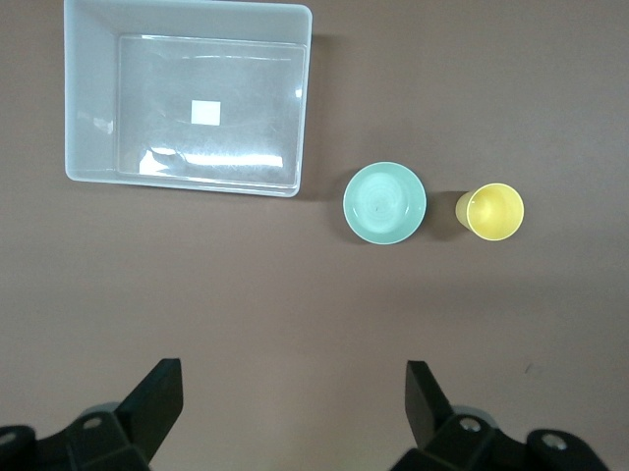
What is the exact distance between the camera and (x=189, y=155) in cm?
59.8

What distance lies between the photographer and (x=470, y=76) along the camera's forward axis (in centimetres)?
56.8

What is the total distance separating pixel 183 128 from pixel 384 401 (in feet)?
1.805

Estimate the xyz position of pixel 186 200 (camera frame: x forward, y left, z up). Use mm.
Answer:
(606, 209, 62)

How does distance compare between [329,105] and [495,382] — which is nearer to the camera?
[329,105]

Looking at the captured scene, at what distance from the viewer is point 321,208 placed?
600mm

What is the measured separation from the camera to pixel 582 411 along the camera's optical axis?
0.620m

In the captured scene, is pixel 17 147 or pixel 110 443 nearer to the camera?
pixel 110 443

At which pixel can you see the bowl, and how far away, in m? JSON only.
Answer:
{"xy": [385, 203], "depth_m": 0.593}

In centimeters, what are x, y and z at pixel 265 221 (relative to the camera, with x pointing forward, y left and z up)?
(60.5, 8.2, 2.9)

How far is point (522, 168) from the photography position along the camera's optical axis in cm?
58.0

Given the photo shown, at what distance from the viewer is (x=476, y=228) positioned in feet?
1.879

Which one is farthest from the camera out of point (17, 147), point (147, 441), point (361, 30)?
point (17, 147)

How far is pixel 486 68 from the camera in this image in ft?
1.856

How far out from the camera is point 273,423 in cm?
64.3

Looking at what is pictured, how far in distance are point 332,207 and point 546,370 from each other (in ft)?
1.438

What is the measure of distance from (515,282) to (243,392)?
48.0 cm

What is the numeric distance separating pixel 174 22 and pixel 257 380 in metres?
0.561

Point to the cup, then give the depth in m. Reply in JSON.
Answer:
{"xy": [493, 211], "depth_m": 0.568}

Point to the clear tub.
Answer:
(91, 99)
